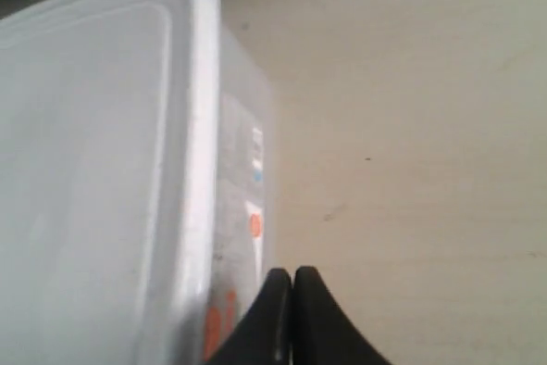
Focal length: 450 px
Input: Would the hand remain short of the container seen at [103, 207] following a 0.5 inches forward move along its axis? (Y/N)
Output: Y
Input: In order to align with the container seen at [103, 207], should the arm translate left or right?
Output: I'd say left.
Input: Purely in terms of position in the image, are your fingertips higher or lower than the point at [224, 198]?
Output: The fingertips are lower in the image.
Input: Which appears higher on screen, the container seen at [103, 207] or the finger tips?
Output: The container seen at [103, 207] is higher in the 2D image.
